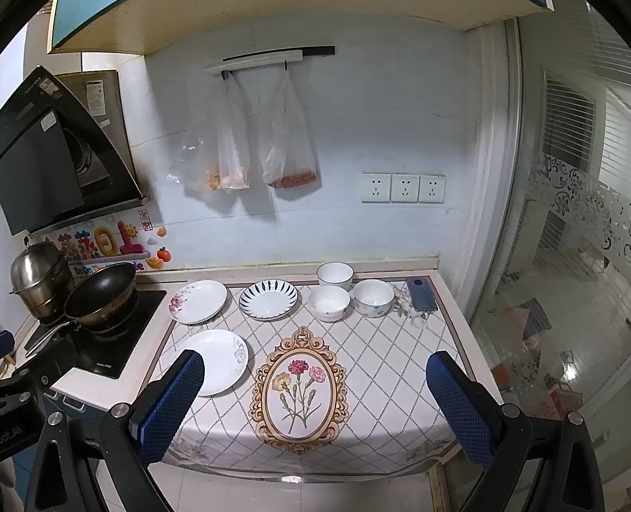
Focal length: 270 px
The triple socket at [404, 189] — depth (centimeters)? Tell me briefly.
Estimated at 76.3 cm.

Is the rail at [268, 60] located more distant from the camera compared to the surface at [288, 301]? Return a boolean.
False

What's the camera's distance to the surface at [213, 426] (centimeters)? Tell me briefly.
46.0 cm or so.

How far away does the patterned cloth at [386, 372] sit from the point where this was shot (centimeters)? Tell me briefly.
Estimated at 56.8 cm.

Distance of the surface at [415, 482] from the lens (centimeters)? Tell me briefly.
Maybe 82.5 cm.

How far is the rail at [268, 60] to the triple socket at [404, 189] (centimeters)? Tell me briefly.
~52.8 cm

